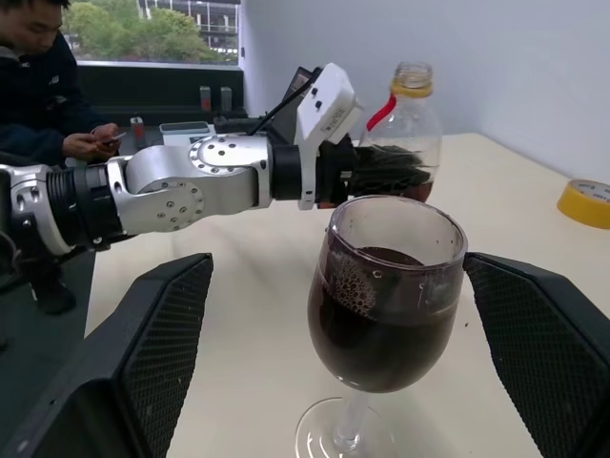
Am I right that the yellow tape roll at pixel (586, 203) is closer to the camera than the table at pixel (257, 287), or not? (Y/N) N
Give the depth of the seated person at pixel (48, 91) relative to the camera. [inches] ~38.3 in
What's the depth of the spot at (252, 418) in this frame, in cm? ~25.8 cm
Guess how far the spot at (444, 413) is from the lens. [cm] ~27.1 cm
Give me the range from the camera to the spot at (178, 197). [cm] ~28.1 cm
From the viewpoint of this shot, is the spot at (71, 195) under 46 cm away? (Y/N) Y
